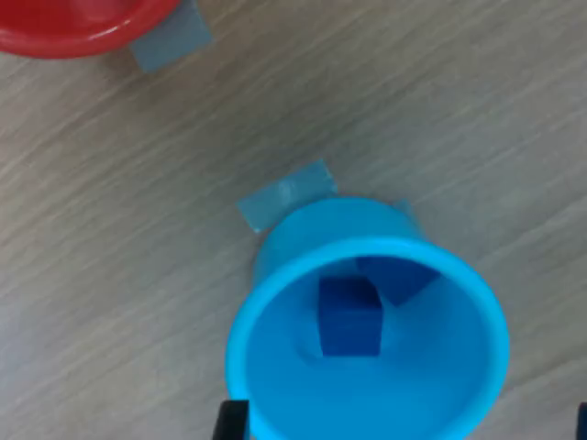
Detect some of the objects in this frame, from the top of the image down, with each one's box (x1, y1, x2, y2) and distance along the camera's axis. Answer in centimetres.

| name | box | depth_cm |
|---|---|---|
| red bowl | [0, 0, 180, 59] | 16.1 |
| blue tape piece | [130, 0, 212, 72] | 22.5 |
| blue tape piece | [238, 160, 338, 233] | 25.4 |
| blue cup | [226, 197, 509, 440] | 23.2 |
| blue cube | [318, 278, 383, 357] | 23.8 |

